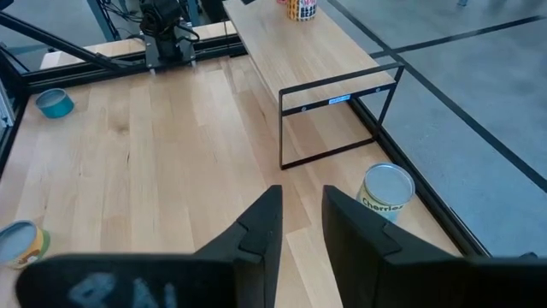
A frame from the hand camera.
Please find the distance between the cream can @ (x=385, y=192) and the gripper's fingertips. Reply in plain English.
The gap from the gripper tips to the cream can @ (x=385, y=192) is around 0.305 m.
